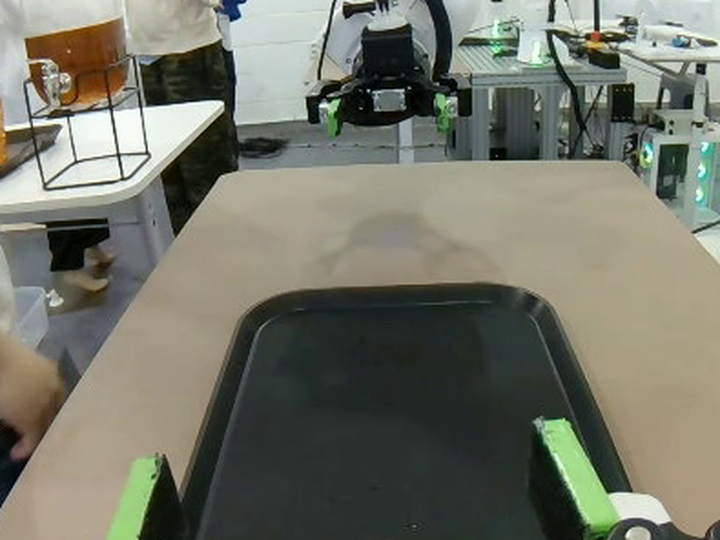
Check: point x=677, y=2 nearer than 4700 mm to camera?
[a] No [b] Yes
[b] Yes

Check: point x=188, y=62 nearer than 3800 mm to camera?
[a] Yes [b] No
[a] Yes

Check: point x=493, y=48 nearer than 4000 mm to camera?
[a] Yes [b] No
[a] Yes

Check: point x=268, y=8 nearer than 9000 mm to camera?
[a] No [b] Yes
[b] Yes

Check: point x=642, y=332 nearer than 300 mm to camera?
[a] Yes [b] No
[b] No

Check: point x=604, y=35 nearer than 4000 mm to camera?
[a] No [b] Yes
[b] Yes

